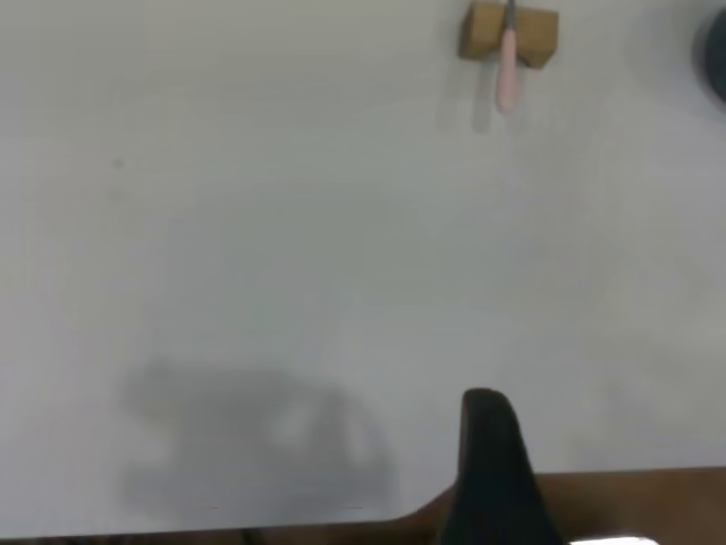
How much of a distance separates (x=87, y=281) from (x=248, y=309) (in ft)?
0.34

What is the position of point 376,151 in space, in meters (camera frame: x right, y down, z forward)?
(0.004, -0.090, 0.483)

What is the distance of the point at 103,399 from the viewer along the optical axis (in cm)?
43.2

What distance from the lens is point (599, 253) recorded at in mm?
489

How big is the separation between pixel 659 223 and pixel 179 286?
1.100 feet

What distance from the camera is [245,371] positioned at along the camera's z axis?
0.45 metres

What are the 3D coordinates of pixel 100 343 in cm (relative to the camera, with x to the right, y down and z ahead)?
(-16.9, 3.9, 43.8)

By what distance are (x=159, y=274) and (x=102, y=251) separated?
38 mm

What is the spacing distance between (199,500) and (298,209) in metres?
0.20

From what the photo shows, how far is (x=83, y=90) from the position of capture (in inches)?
18.39

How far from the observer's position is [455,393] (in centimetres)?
45.9

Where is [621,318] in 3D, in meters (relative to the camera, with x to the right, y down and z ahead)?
(0.173, 0.026, 0.482)

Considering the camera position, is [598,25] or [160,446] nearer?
[160,446]

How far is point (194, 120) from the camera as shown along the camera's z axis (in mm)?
472

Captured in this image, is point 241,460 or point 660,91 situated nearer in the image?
point 241,460

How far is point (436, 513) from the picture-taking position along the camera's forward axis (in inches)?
17.55

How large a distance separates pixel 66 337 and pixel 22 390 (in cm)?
4.0

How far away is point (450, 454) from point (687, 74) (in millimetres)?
332

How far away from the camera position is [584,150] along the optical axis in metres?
0.50

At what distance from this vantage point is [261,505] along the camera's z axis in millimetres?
433

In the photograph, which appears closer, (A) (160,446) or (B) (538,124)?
(A) (160,446)
